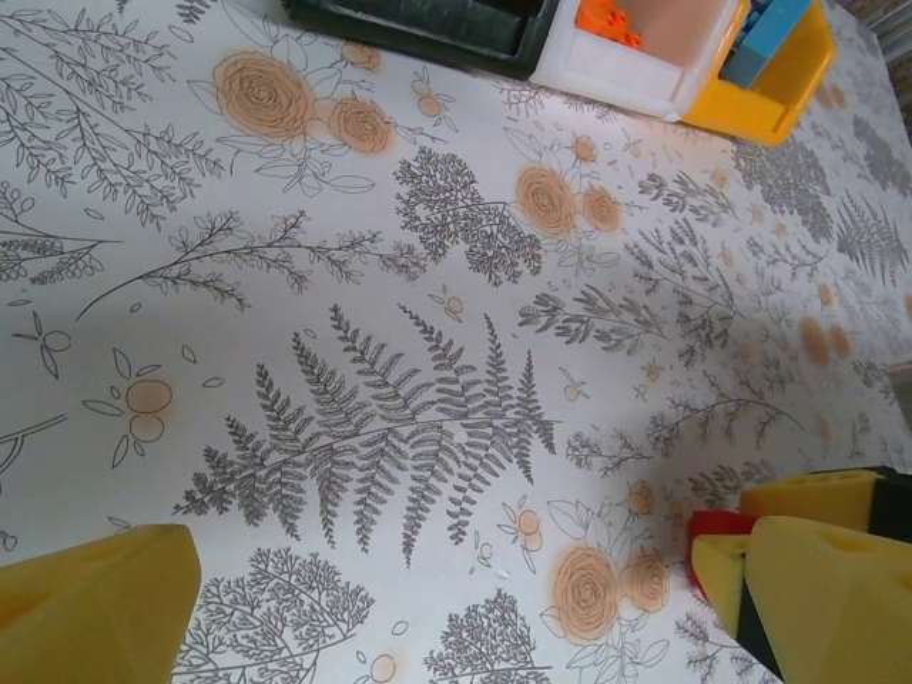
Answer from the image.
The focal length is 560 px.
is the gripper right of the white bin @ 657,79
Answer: no
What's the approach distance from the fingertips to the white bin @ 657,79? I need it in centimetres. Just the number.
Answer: 28.1
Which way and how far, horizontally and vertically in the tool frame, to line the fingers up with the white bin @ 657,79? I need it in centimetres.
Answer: right: 11.0; up: 7.0
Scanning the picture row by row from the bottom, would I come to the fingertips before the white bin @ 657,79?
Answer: yes
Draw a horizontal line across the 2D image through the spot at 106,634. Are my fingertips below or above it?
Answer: above
